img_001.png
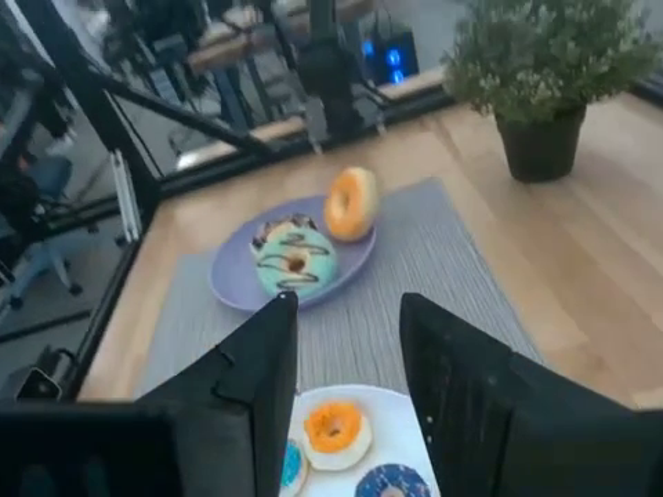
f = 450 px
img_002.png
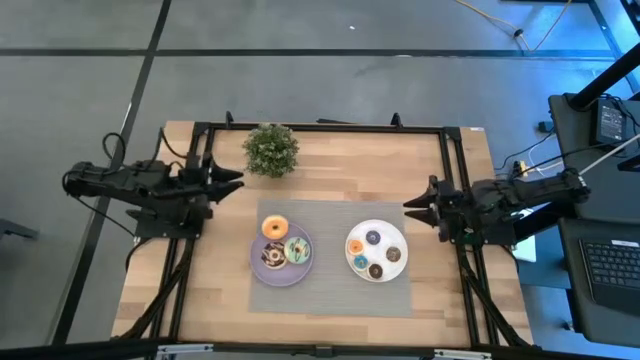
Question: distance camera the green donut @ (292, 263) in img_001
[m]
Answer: The green donut @ (292, 263) in img_001 sits about 0.458m away.

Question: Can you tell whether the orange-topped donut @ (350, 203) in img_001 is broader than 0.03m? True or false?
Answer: True

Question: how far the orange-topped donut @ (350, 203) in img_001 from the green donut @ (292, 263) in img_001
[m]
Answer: Approximately 0.097m.

